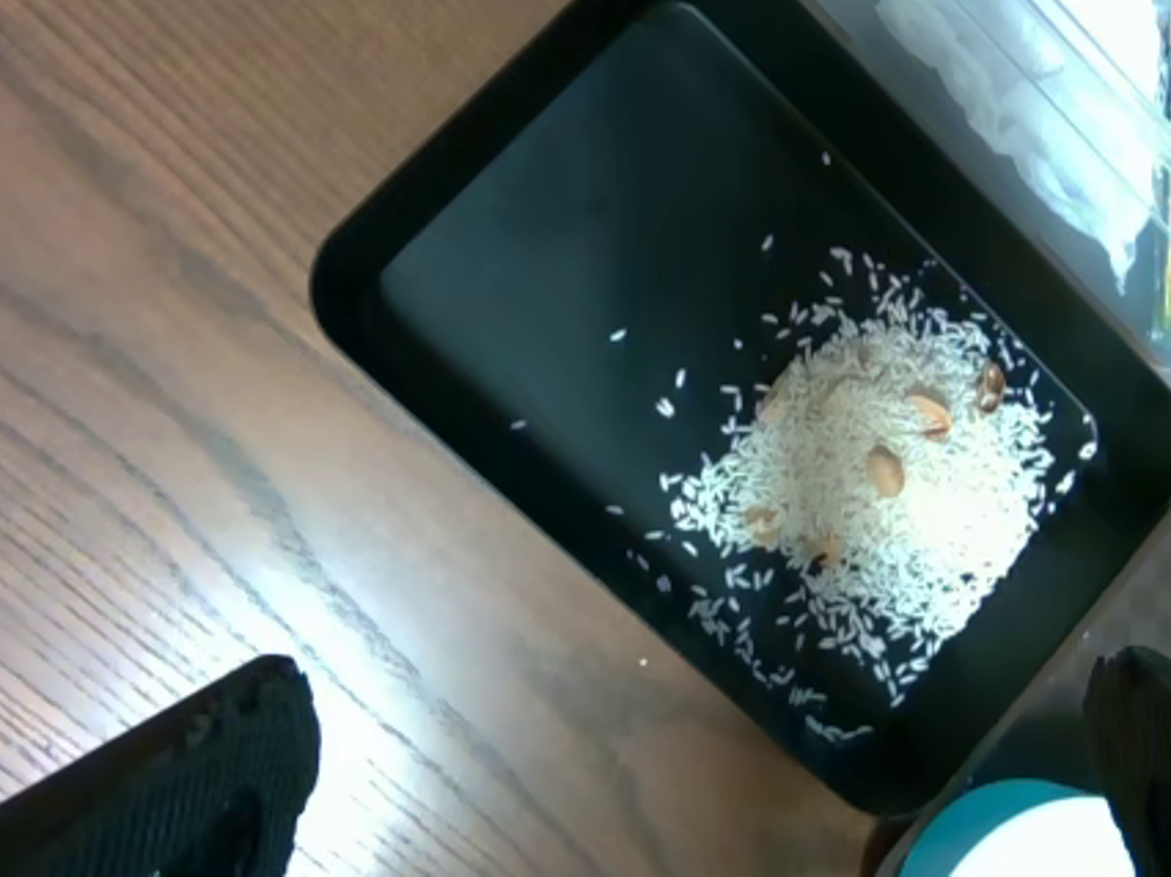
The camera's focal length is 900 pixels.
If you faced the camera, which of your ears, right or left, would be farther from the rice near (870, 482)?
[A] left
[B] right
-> [B] right
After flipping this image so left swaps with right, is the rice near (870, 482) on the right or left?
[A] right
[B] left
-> [B] left
